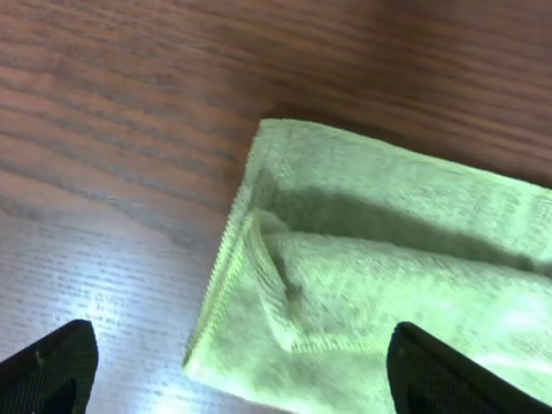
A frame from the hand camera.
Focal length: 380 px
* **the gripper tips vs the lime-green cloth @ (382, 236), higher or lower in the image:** lower
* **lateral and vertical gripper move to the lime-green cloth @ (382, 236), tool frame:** right: 7.3 centimeters / down: 2.2 centimeters
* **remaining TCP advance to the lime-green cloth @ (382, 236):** 9.0 centimeters
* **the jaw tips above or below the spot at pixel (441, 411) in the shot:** above
